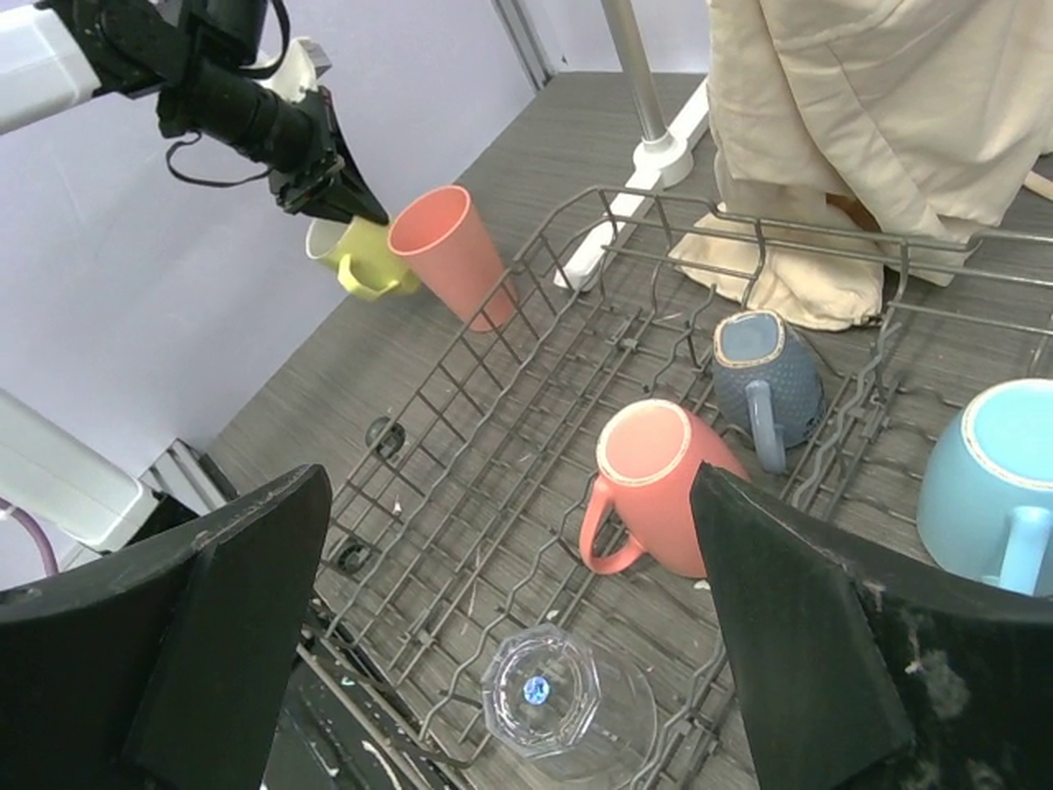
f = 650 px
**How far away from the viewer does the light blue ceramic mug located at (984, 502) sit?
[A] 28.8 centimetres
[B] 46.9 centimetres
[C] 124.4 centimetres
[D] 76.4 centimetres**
[A] 28.8 centimetres

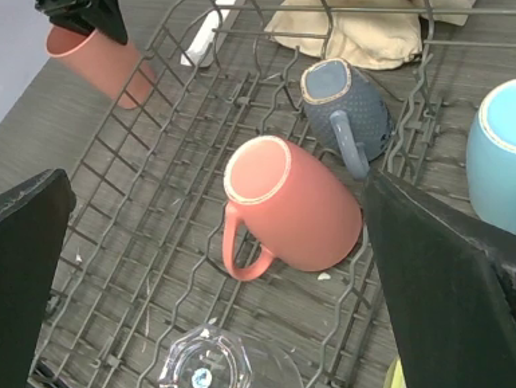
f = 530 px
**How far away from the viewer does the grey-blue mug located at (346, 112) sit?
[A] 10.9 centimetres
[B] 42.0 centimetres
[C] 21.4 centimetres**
[B] 42.0 centimetres

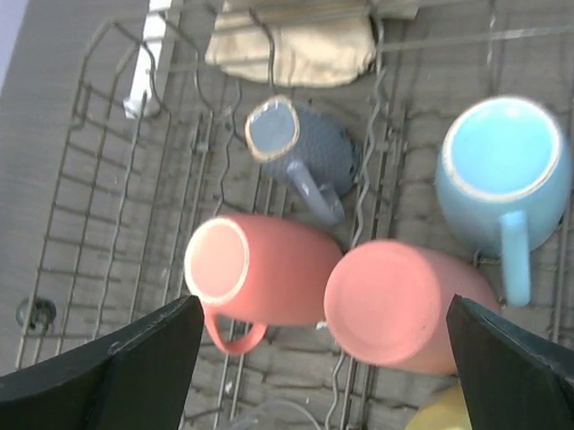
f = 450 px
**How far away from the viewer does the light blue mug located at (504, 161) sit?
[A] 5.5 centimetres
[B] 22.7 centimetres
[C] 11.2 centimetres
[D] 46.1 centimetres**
[B] 22.7 centimetres

